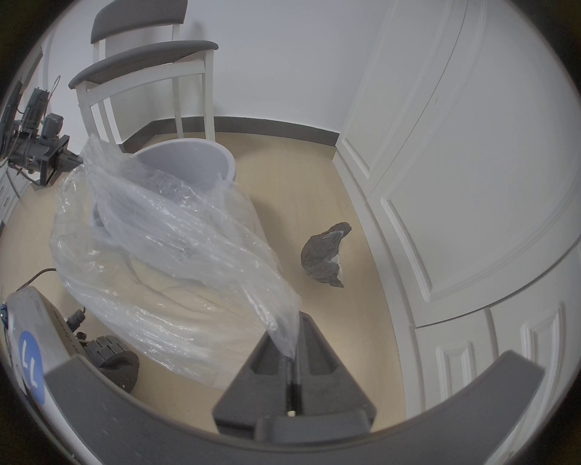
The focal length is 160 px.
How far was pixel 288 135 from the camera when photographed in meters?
0.831

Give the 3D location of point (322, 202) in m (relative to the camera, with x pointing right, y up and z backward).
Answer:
(0.116, 0.111, -0.560)

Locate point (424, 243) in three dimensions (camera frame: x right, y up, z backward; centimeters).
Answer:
(29.1, -2.2, -27.5)

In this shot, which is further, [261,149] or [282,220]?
[261,149]

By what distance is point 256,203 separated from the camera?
0.494 m

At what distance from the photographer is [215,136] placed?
72.7 centimetres

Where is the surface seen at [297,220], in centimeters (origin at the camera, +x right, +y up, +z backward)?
(2.2, 3.9, -48.5)

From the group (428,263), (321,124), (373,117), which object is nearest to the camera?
(428,263)

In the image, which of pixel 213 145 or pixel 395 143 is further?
pixel 395 143

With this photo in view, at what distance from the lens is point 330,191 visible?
24.19 inches

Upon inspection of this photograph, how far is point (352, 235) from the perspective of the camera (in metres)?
0.500

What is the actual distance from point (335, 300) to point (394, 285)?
6.51 inches

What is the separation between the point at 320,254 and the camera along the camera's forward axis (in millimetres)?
252

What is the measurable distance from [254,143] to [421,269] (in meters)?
0.868

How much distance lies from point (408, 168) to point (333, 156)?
58.7 centimetres

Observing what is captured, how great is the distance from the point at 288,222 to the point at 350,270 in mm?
231

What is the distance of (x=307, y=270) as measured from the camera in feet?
1.019

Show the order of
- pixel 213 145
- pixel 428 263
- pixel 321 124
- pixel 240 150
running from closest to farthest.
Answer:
pixel 213 145 < pixel 428 263 < pixel 240 150 < pixel 321 124

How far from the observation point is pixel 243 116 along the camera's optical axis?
2.336ft

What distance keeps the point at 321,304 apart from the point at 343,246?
0.194 metres

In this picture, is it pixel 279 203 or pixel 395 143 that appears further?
pixel 279 203

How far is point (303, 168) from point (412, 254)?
0.549m

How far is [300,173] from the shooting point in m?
0.648
